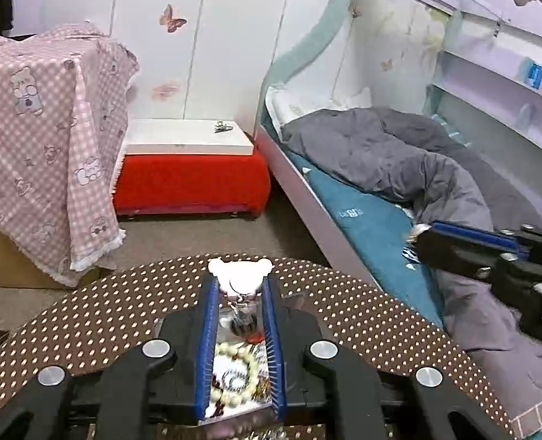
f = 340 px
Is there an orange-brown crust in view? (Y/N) N
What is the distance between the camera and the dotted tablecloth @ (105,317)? 317 mm
